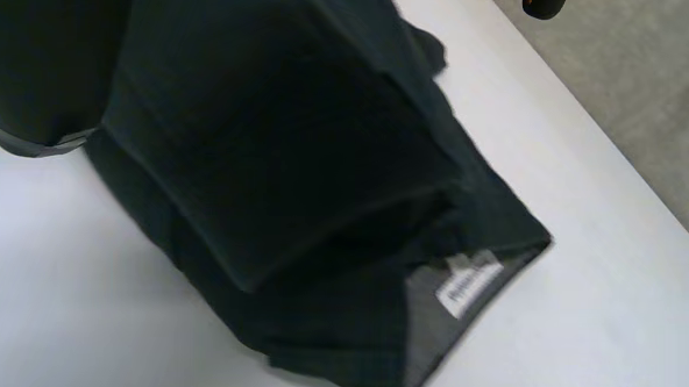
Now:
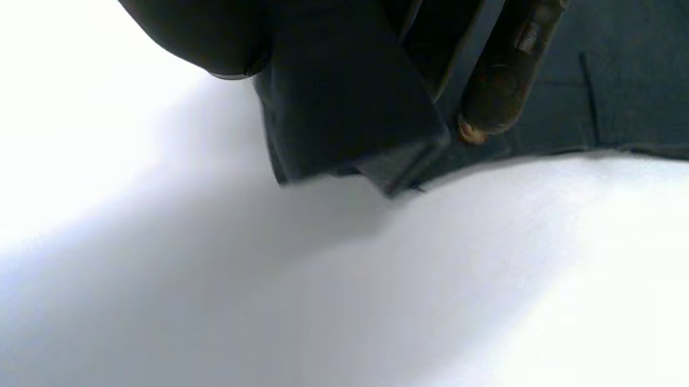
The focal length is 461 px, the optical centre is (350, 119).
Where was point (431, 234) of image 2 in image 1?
out of view
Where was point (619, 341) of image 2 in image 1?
out of view
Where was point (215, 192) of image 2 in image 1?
out of view
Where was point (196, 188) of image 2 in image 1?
out of view
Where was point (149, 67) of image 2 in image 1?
out of view
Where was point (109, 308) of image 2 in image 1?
out of view
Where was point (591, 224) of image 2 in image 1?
out of view
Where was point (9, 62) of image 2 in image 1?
out of view
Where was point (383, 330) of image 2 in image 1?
out of view
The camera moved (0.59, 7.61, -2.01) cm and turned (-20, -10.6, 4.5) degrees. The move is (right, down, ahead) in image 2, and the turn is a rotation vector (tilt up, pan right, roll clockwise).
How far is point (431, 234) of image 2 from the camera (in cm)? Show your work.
Same point in image 1: out of view, so can't triangulate
Estimated depth ≈ 19.8 cm
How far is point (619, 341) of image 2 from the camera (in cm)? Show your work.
Same point in image 1: out of view, so can't triangulate
Estimated depth ≈ 20.9 cm
